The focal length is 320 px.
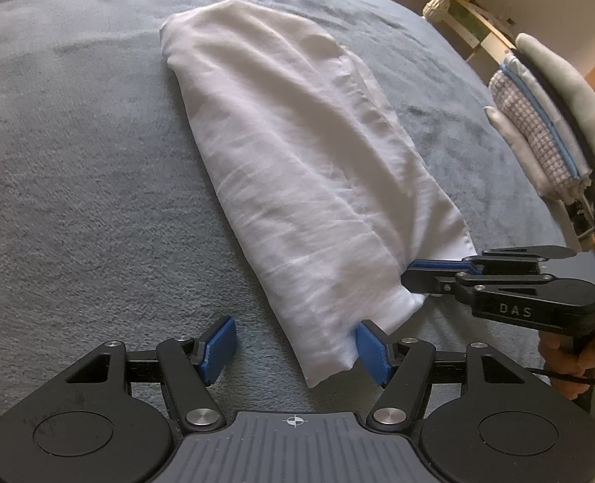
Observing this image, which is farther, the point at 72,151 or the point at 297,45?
the point at 297,45

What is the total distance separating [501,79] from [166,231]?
27.05 inches

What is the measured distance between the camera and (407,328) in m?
0.201

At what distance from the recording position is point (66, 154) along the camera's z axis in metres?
0.149

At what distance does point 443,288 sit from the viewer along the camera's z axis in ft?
0.647

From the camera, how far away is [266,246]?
0.483 feet

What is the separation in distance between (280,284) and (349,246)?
40 millimetres

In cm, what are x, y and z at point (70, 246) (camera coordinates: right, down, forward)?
(-11.6, 0.2, 13.2)

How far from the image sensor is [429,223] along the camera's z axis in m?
0.229

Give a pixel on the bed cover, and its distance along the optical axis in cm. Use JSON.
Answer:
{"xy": [63, 163], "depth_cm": 14.6}

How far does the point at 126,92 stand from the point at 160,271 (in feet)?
0.459

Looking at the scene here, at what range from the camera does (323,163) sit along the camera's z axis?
0.602 ft

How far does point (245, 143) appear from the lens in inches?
6.34

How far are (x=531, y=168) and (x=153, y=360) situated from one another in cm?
66.5

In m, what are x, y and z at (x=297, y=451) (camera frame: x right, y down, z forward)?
(0.000, 0.039, 0.049)

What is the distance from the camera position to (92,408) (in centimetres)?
5.3

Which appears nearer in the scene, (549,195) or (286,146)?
(286,146)

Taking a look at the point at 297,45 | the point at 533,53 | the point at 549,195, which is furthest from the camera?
the point at 549,195
